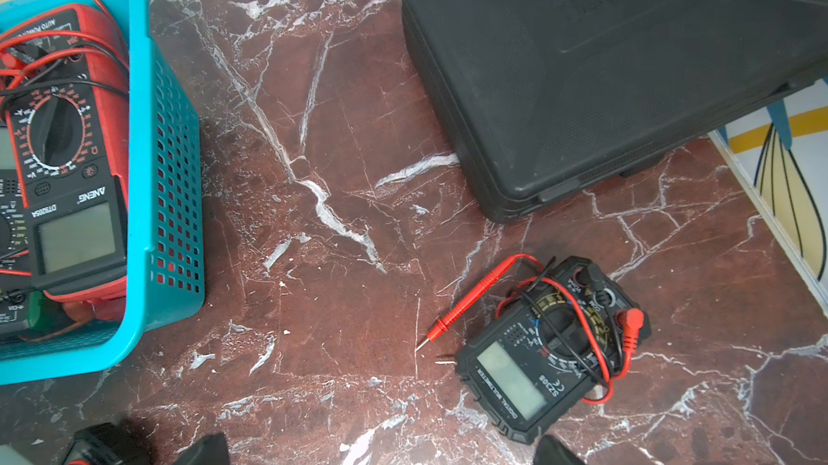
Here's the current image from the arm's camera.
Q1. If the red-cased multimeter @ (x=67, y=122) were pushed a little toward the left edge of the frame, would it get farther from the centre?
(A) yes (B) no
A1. A

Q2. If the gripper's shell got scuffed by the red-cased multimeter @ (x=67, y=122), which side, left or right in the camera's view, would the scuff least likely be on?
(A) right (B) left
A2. A

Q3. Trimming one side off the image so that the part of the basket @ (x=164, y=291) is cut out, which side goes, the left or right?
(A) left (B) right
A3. A

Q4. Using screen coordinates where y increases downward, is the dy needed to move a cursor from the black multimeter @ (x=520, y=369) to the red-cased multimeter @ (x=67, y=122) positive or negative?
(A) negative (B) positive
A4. A

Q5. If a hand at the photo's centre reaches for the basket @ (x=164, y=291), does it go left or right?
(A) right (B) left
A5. B

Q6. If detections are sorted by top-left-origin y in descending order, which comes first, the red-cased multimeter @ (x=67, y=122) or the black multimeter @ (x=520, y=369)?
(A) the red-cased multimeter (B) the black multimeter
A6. B

